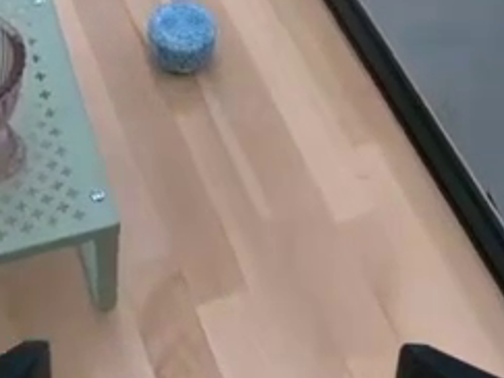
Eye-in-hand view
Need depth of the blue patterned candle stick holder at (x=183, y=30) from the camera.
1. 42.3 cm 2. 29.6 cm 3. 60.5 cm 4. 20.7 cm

3. 60.5 cm

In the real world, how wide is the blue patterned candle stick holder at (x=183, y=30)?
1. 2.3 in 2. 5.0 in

1. 2.3 in

